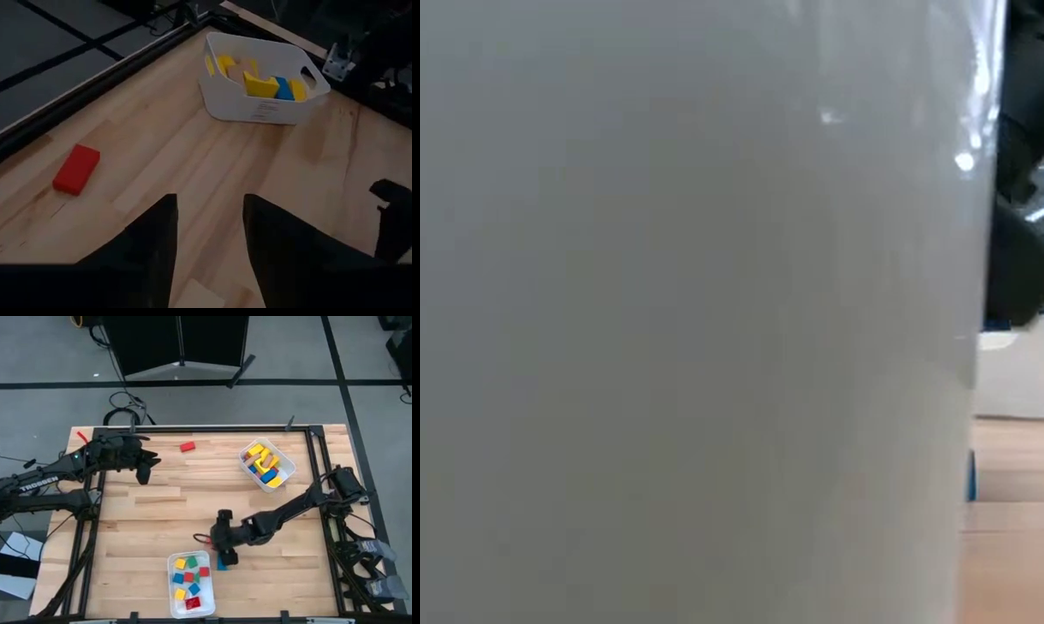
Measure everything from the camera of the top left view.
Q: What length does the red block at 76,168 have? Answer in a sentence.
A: It's about 6.2 centimetres long.
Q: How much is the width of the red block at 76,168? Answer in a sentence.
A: That'd be about 3.4 centimetres.
